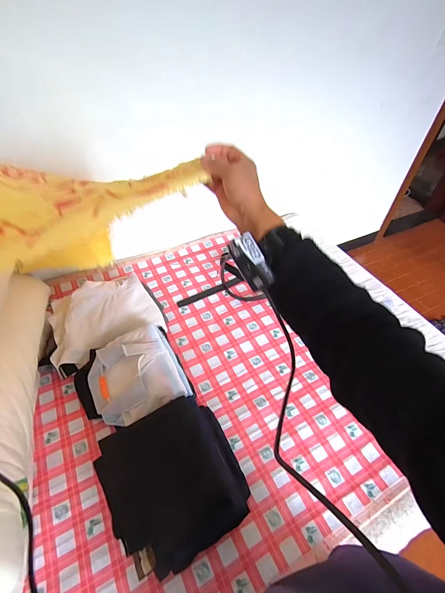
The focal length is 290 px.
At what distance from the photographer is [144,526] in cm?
57.9

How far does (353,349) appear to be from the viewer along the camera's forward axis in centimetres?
29.7

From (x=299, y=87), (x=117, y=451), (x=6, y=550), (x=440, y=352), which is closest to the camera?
(x=6, y=550)

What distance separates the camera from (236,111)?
210.0 centimetres

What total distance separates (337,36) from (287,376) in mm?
1981

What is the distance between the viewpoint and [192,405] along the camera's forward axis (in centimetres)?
75.7

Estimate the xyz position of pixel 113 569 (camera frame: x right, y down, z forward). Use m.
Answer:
(-0.246, 0.615, 0.645)

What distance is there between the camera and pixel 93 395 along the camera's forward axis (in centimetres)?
83.0

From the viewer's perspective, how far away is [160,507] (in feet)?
1.93

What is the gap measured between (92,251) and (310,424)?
3.261ft

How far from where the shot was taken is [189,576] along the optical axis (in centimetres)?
63.9

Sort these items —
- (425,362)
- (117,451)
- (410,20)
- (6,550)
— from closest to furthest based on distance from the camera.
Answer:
(425,362) → (6,550) → (117,451) → (410,20)

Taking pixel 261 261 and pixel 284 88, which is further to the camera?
pixel 284 88

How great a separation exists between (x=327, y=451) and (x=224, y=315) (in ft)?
1.86

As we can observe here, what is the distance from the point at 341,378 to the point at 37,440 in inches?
35.26

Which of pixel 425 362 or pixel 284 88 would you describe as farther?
pixel 284 88

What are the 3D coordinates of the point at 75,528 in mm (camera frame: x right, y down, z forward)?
(-358, 565, 697)

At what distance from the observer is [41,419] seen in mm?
862

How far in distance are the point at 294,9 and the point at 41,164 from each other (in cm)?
166.0

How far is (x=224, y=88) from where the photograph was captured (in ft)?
6.56

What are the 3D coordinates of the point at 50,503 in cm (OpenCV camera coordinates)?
(-43.8, 52.5, 72.9)

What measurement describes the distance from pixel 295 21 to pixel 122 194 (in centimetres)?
203.9

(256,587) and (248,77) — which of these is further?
(248,77)
